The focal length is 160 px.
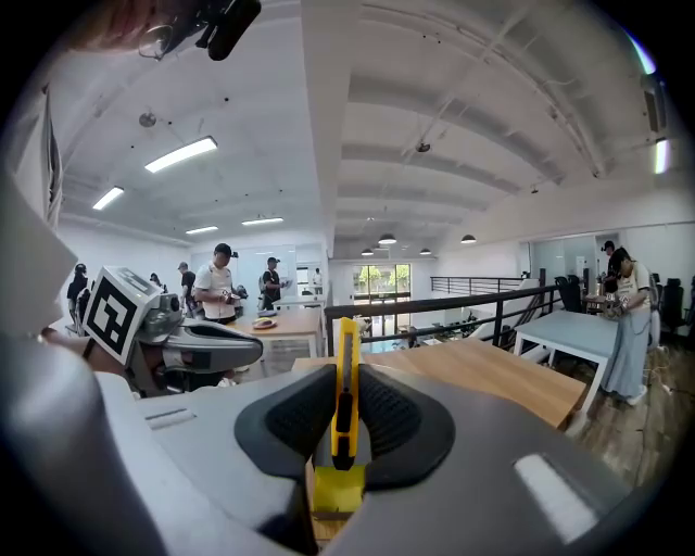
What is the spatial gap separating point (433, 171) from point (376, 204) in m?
2.151

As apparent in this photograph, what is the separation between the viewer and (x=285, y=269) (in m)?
5.067

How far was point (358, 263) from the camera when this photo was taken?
6542 mm

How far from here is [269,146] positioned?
2.357 meters

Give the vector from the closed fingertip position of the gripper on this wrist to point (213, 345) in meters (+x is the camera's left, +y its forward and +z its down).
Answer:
(0.127, 0.024, 0.012)

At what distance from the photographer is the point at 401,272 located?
22.337 ft

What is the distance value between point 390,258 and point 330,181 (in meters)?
5.541

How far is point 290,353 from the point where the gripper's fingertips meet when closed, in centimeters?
309.8

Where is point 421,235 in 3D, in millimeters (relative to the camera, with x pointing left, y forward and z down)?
(-3141, 6481, -1954)

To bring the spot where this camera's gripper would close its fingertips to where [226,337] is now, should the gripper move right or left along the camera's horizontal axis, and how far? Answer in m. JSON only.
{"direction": "left", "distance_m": 0.145}

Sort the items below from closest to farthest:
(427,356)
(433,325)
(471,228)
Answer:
(427,356)
(471,228)
(433,325)

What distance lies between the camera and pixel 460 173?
307.4 centimetres

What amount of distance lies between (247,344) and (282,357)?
9.458 feet

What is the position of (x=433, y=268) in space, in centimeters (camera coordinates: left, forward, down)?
(-394.5, 701.6, -56.7)

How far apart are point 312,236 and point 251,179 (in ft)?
8.150

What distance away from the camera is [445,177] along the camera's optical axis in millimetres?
3485

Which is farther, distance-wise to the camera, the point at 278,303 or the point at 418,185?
the point at 418,185

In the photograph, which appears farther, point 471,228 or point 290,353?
point 471,228

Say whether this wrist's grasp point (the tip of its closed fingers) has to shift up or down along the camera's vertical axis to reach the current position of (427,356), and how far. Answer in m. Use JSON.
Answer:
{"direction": "down", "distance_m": 0.373}

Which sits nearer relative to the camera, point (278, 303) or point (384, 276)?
point (278, 303)

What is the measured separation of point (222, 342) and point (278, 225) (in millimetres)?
5701

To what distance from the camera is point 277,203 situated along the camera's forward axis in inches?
181.34

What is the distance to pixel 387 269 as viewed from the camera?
671.0cm

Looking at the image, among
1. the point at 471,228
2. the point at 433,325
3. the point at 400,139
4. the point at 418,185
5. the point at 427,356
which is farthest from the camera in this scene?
the point at 433,325

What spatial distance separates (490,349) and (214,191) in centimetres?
587.7

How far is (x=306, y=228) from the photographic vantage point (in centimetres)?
519.8

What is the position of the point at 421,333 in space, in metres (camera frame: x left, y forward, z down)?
(-0.562, 1.154, 0.402)
